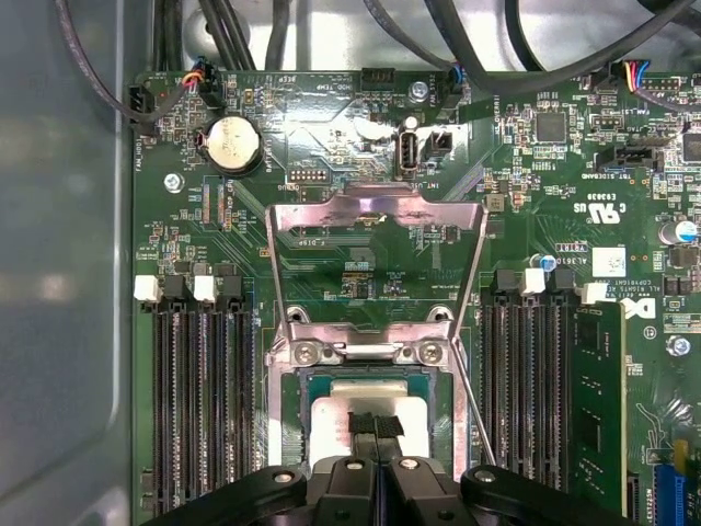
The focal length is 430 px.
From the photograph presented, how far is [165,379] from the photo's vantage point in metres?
0.16

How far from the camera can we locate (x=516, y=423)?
16.6 cm

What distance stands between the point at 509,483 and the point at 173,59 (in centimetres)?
19.8

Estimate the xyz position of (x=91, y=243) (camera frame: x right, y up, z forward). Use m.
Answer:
(-0.088, 0.008, 0.146)

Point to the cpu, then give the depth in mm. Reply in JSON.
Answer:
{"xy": [329, 422], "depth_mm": 159}

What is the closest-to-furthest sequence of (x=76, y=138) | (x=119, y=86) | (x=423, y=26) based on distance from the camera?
(x=76, y=138) < (x=119, y=86) < (x=423, y=26)

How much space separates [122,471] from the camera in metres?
0.16

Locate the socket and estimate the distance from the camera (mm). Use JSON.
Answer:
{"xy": [287, 422], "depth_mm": 166}

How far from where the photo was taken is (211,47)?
0.602ft

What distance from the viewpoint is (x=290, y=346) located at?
0.536ft

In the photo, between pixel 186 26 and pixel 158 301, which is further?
pixel 186 26

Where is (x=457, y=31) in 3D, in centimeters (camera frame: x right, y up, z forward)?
(3.2, 7.1, 12.8)

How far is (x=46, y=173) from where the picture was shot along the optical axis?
0.408ft

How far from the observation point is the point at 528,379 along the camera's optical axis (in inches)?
6.51

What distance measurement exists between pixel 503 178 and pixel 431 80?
0.157 feet

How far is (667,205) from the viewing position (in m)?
0.17

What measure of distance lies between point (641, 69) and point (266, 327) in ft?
0.54

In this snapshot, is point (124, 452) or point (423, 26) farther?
point (423, 26)

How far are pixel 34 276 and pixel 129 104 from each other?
0.07m
